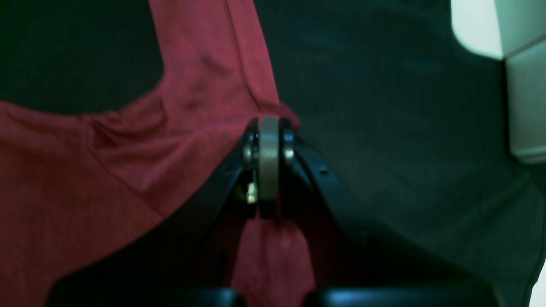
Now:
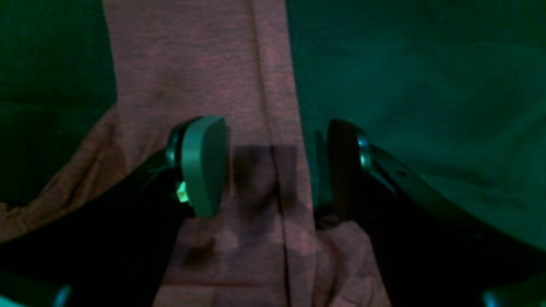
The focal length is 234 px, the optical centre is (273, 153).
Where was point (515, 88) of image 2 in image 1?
[458, 189]
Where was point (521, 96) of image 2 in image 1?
[463, 195]
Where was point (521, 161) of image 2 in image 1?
[473, 246]
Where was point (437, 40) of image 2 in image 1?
[395, 154]
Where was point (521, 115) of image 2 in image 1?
[466, 209]
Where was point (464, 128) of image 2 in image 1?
[424, 218]
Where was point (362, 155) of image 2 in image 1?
on the gripper
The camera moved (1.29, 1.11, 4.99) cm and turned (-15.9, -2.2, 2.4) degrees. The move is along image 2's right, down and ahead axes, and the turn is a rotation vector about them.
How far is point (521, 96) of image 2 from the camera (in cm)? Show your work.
Match in image 1: (463, 195)
Lens distortion: too large to triangulate
Depth ≈ 15.6 cm
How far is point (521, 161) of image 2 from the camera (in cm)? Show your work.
Match in image 1: (473, 246)
Lens distortion: small
Corrected for the turn = (473, 246) rotated by (15.9, 2.2, -2.4) degrees = (478, 170)
Disparity in x = 478 - 521 = -43 px
Pixels from centre = 478 - 273 = 205 px
Depth = (focal length · move right - pixels from centre · move ahead) / disparity = (234 · 1.29 - 205 · 4.99) / (-43) = (301.86 - 1022.95) / (-43) = -721.09 / (-43) = 16.8 cm
